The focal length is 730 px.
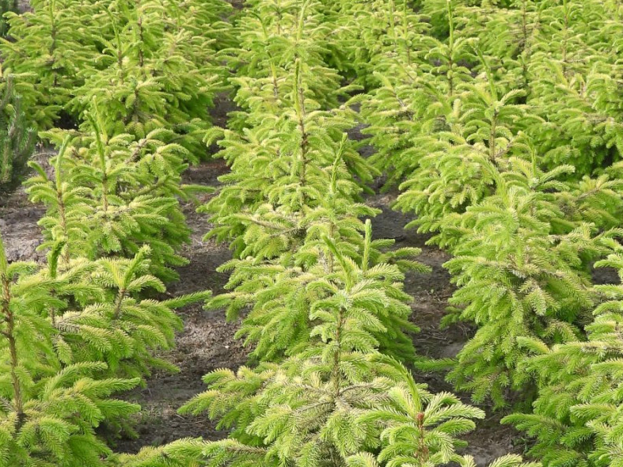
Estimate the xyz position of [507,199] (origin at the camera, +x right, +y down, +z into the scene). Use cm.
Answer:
(133, -23, 498)

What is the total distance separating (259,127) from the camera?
7138 millimetres

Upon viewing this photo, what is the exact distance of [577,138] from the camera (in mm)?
7304

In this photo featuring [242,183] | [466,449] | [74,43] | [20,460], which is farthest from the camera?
[74,43]

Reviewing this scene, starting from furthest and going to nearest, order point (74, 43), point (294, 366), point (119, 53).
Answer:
point (74, 43), point (119, 53), point (294, 366)

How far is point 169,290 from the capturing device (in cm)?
723

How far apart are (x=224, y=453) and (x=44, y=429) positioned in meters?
0.94

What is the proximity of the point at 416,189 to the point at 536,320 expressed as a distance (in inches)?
91.8

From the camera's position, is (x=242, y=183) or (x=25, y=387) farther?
(x=242, y=183)

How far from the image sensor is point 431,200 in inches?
252

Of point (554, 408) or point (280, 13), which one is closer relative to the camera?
point (554, 408)

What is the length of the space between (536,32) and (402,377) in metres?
6.87

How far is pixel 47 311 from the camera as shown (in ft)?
14.2

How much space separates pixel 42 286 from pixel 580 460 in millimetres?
3325

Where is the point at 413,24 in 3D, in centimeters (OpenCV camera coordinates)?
(132, -271, 950)

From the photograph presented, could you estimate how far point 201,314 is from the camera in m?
7.01

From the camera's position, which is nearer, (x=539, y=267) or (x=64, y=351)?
(x=64, y=351)

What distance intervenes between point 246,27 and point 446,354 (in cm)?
613

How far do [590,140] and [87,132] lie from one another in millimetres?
5181

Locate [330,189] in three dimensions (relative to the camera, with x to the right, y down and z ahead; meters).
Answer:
(0.13, -0.31, 5.11)

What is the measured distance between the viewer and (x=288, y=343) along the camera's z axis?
5039 mm

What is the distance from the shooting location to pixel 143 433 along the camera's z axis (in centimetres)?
550

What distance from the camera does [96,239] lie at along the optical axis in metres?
5.63
